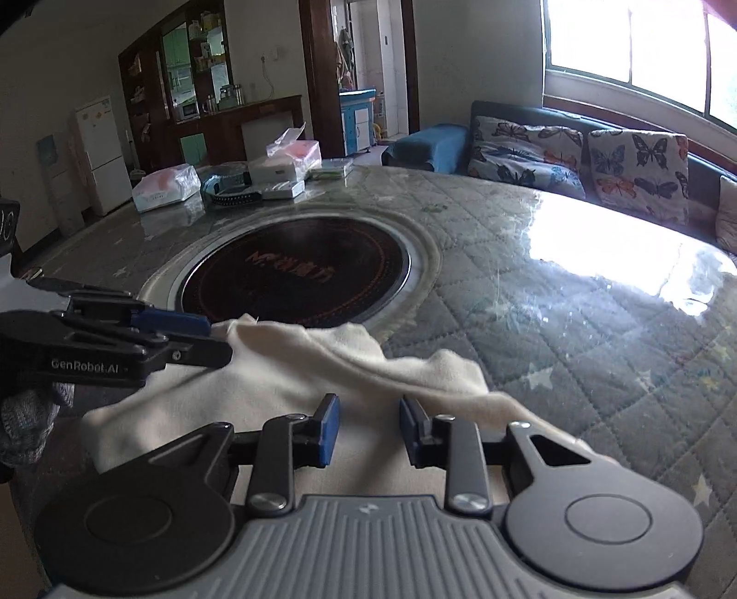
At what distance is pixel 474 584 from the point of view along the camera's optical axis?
0.119 feet

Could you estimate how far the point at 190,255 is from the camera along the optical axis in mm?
373

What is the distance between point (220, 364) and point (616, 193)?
181.7 centimetres

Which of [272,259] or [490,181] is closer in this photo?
[272,259]

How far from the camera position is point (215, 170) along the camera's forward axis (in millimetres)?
732

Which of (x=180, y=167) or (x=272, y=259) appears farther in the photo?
(x=180, y=167)

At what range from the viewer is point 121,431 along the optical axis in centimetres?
14.8

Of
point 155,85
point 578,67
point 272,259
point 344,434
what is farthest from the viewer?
point 155,85

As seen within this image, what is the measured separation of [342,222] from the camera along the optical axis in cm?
39.9

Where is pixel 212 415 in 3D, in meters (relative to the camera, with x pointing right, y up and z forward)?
(-0.085, -0.051, 0.164)

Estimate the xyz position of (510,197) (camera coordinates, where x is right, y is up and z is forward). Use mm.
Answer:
(201, 175, 438)

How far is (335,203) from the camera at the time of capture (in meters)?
0.449

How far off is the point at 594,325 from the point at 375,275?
194 millimetres

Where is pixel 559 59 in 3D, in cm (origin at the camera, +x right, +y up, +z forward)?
(143.1, 196.2, 169.8)

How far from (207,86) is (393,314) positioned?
3.786 metres

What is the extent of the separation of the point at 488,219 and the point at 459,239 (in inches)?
2.81

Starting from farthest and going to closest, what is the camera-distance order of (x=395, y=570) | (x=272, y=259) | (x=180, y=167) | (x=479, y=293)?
1. (x=180, y=167)
2. (x=272, y=259)
3. (x=479, y=293)
4. (x=395, y=570)

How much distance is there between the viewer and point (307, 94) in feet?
7.143

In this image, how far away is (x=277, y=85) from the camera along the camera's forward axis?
7.282 ft

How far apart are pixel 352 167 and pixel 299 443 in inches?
22.67

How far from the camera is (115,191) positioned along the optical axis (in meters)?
3.130

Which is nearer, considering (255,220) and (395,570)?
(395,570)

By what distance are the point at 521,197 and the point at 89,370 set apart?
514mm
